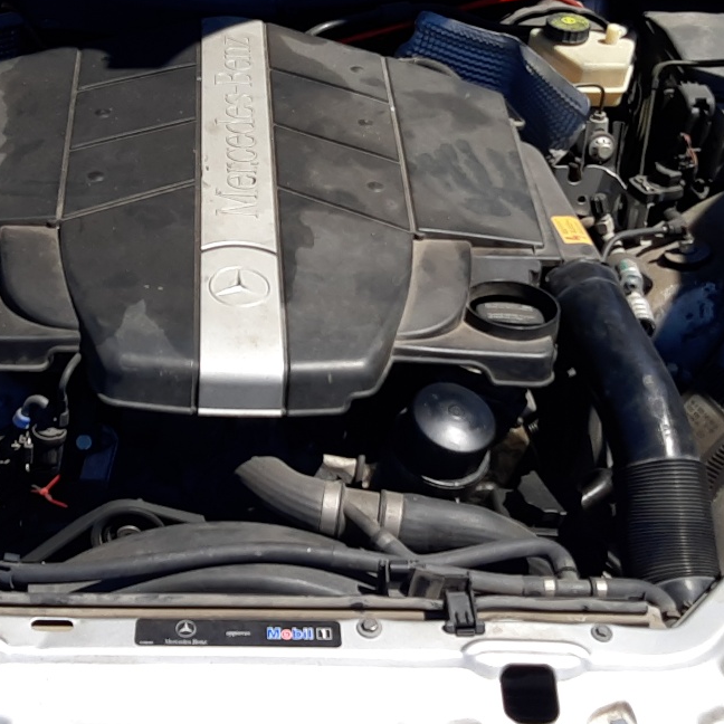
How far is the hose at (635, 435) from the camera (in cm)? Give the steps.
Edges: (592, 261), (688, 606)
Physical span ≈ 30.9 cm
Span in pixels = sqrt((688 - 592)^2 + (606 - 261)^2) = 358 px
Focal length ≈ 1340 px
Depth = focal length * physical span / span in pixels = 1340 * 30.9 / 358 = 115.7 cm
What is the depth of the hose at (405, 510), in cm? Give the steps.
Edges: (244, 484), (574, 564)
Physical span ≈ 28.8 cm
Span in pixels = sqrt((574 - 244)^2 + (564 - 484)^2) = 340 px
Depth = focal length * physical span / span in pixels = 1340 * 28.8 / 340 = 113.5 cm
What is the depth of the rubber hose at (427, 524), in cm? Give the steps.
Edges: (243, 483), (573, 563)
Physical span ≈ 28.8 cm
Span in pixels = sqrt((573 - 243)^2 + (563 - 483)^2) = 340 px
Depth = focal length * physical span / span in pixels = 1340 * 28.8 / 340 = 113.5 cm
